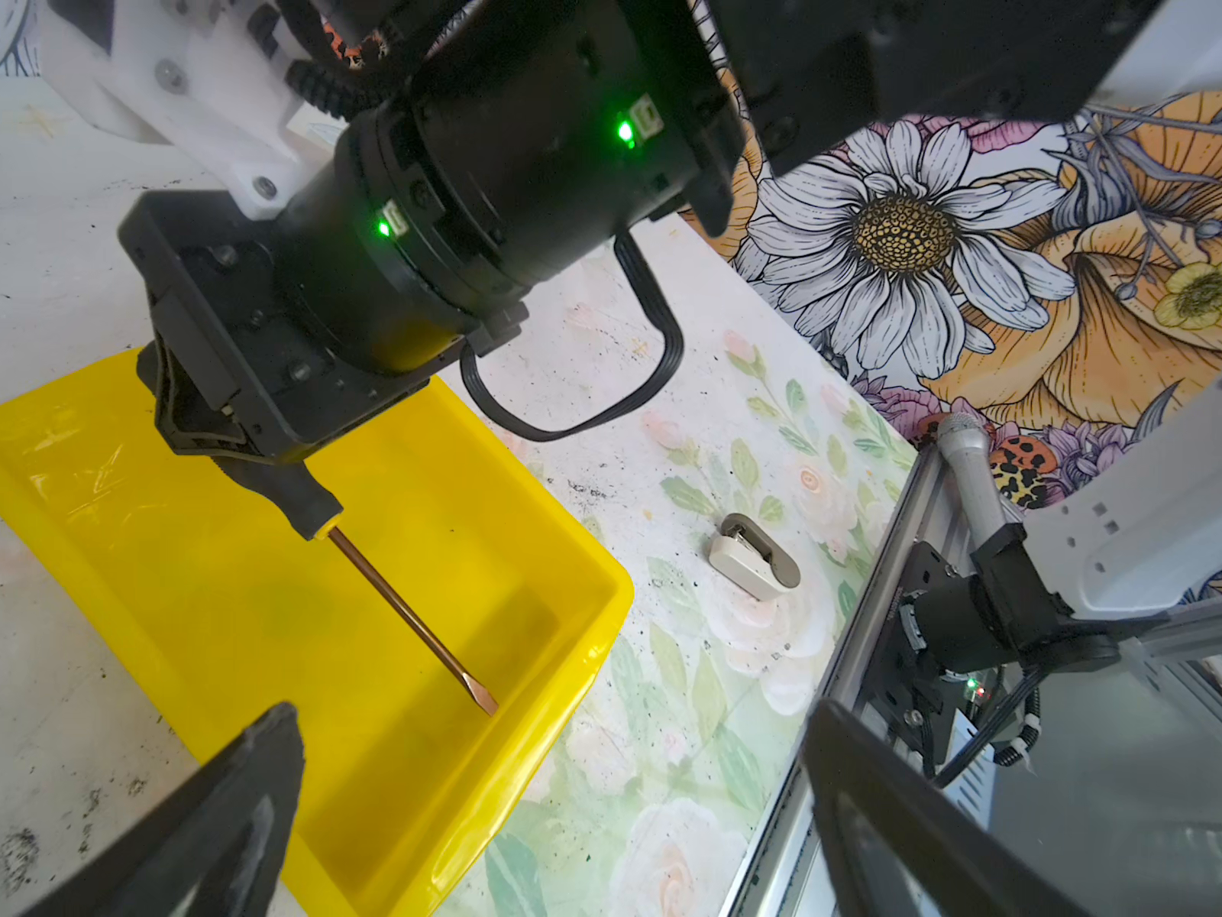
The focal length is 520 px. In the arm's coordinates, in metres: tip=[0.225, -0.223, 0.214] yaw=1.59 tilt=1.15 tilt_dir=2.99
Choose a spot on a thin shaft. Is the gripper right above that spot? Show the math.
Thin shaft: at (476, 689)
Going straight down, the gripper lands at: (401, 816)
Error right in the image: about 0.017 m
Error up in the image: about 0.041 m
Image right, in the arm's axes = (cos(yaw), sin(yaw)) = (cos(1.59), sin(1.59)) = (-0.019, 1.000)
Image up, in the arm's axes = (-sin(yaw), cos(yaw)) = (-1.000, -0.019)
Move = error right * image right + error up * image up = 0.017 * (-0.019, 1.000) + 0.041 * (-1.000, -0.019) = (-0.041, 0.016) m
Goal = tip + move = (0.225, -0.223) + (-0.041, 0.016) = (0.184, -0.207) m
Length of the move = sqrt((-0.041)^2 + 0.016^2) = 0.044 m
Lined up (within 0.02 m)? 0.044 >= 0.02, so no
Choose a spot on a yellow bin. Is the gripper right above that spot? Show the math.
Yellow bin: at (236, 616)
Going straight down, the gripper lands at: (401, 816)
Error right in the image: about -0.096 m
Error up in the image: about 0.077 m
Image right, in the arm's axes = (cos(yaw), sin(yaw)) = (cos(1.59), sin(1.59)) = (-0.019, 1.000)
Image up, in the arm's axes = (-sin(yaw), cos(yaw)) = (-1.000, -0.019)
Move = error right * image right + error up * image up = -0.096 * (-0.019, 1.000) + 0.077 * (-1.000, -0.019) = (-0.075, -0.097) m
Goal = tip + move = (0.225, -0.223) + (-0.075, -0.097) = (0.150, -0.320) m
Length of the move = sqrt((-0.075)^2 + (-0.097)^2) = 0.123 m
Lined up (within 0.02 m)? 0.123 >= 0.02, so no
